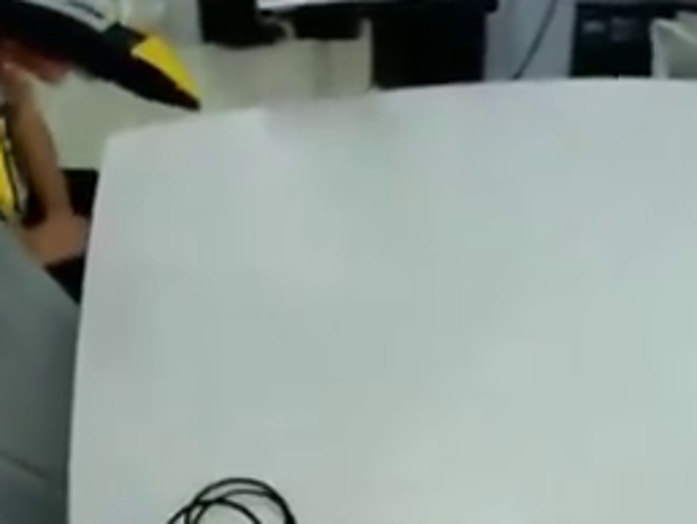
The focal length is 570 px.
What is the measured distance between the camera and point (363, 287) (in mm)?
350

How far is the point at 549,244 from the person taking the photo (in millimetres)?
387

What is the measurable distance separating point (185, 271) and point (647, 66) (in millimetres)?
2051

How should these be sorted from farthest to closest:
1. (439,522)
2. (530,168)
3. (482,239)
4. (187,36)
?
(187,36) → (530,168) → (482,239) → (439,522)

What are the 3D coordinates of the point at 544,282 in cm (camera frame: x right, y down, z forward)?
(12.5, 1.3, 35.1)

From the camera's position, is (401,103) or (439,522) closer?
(439,522)

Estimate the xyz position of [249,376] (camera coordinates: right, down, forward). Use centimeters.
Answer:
(-5.1, 6.0, 28.9)

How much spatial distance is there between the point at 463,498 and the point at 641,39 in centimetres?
207.1

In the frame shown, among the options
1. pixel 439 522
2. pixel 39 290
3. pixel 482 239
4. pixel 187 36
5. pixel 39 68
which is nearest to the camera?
pixel 439 522

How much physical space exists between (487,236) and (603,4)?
70.51 inches

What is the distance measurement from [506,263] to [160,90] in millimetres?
239

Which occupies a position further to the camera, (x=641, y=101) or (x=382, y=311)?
(x=641, y=101)

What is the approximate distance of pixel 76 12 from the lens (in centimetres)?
26.1

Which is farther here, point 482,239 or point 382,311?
point 482,239

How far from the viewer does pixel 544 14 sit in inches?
70.40

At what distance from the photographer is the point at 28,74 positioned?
299mm

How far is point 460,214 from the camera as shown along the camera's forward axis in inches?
16.45

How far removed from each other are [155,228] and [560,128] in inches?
16.34

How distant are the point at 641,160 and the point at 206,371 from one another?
0.448m

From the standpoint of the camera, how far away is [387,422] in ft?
0.871

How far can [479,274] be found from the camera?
359mm

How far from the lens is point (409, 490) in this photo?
0.234m

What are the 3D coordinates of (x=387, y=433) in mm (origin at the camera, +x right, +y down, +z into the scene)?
(19, 81, 260)
